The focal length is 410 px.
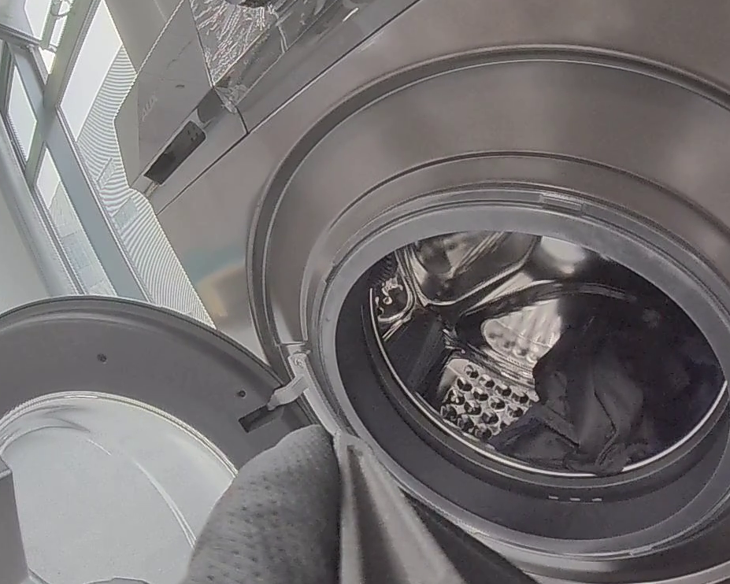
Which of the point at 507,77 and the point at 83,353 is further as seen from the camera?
the point at 83,353

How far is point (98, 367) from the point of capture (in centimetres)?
32.0

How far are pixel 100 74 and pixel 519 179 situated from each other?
7.420ft

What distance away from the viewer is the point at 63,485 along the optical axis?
0.952ft

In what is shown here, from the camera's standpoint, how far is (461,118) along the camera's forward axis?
0.621 feet

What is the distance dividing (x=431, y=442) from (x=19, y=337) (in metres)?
0.412

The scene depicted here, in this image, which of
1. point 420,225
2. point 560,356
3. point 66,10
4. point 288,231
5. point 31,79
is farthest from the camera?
point 31,79

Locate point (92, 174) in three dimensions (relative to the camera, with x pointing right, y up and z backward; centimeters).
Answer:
(-170.6, 69.4, -214.0)

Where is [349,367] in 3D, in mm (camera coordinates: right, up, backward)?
(-13, -67, -365)

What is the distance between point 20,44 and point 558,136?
10.793 feet

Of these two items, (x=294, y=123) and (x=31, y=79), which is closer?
(x=294, y=123)

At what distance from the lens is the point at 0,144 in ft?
8.313

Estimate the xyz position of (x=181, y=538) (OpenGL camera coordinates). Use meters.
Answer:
(-0.144, -0.211, -0.298)

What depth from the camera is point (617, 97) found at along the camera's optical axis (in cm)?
14.5

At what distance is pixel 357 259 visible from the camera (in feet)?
0.886

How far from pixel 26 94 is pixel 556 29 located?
325.2 cm

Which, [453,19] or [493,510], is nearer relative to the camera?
[453,19]

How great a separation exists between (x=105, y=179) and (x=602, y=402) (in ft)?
8.366

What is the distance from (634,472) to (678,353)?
0.426 feet

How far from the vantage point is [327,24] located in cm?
18.5

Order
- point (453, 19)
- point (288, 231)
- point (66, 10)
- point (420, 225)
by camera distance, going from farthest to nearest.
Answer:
point (66, 10)
point (288, 231)
point (420, 225)
point (453, 19)

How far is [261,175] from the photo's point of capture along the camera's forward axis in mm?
277

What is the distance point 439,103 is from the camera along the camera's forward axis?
18.9cm
